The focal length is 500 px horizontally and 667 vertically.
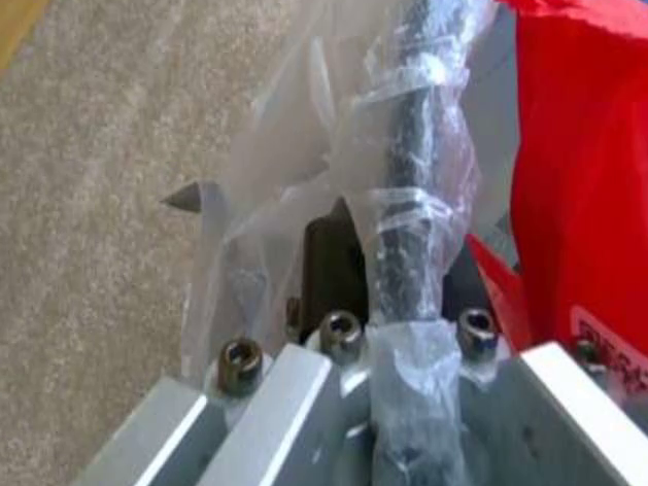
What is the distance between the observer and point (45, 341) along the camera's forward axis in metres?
0.366

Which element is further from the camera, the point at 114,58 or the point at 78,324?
the point at 114,58

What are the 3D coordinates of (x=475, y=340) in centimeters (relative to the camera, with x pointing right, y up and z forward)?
(3.0, -1.4, 10.0)

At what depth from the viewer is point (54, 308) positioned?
1.231 ft

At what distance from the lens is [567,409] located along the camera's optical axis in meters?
0.077

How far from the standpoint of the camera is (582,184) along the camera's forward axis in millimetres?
105

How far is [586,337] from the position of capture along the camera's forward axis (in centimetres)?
11.2

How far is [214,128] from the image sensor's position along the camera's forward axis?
1.482 ft

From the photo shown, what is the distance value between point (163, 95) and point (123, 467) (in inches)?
16.39

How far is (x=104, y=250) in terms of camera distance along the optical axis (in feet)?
1.298

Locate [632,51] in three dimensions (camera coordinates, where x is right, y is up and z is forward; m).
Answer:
(0.059, 0.027, 0.093)

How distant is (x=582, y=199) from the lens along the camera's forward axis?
105 millimetres

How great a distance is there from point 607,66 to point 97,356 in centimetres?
36.2

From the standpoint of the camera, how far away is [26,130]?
0.417 metres

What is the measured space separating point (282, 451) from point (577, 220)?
0.074 m

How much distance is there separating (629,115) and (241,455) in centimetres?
8.6

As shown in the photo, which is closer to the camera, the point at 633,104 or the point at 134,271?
the point at 633,104

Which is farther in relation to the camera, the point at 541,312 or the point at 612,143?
the point at 541,312

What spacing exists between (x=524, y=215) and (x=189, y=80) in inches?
15.76

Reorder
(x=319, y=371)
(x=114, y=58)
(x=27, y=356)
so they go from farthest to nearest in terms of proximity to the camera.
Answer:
(x=114, y=58) > (x=27, y=356) > (x=319, y=371)

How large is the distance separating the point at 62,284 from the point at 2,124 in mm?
125

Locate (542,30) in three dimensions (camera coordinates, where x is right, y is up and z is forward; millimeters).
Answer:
(47, 34, 105)

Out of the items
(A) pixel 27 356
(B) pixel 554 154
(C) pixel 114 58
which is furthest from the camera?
(C) pixel 114 58
